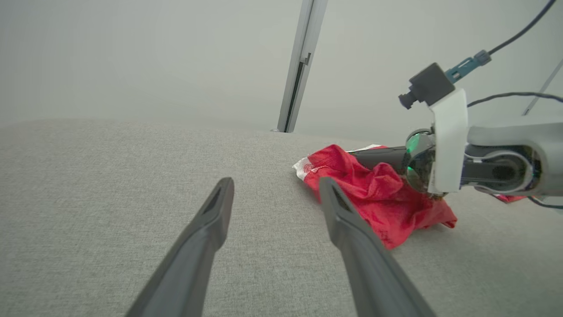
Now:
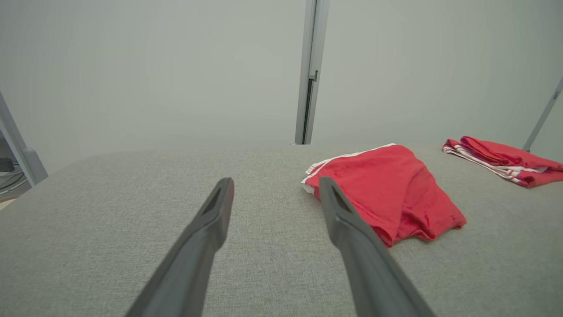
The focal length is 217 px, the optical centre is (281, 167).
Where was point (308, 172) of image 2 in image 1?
[296, 167]
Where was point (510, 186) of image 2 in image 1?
[491, 200]
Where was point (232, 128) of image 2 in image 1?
[210, 104]
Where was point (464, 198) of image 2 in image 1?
[453, 210]
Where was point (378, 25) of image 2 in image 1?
[379, 14]
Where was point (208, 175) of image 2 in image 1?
[180, 159]
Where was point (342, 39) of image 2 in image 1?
[340, 23]
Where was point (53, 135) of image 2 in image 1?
out of view
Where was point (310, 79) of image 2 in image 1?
[301, 62]
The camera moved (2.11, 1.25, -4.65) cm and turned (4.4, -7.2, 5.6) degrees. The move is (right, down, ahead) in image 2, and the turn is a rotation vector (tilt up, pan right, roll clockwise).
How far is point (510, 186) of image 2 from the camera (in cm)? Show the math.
Match in image 1: (491, 200)
Lens distortion: too large to triangulate
Depth: about 36.6 cm
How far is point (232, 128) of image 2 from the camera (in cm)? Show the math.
Match in image 1: (210, 104)
Lens distortion: small
Corrected for the turn = (210, 104) rotated by (-4.4, 7.2, -5.6) degrees = (235, 129)
Disparity in x = 235 - 232 = 3 px, too small to triangulate
Depth: about 80.4 cm
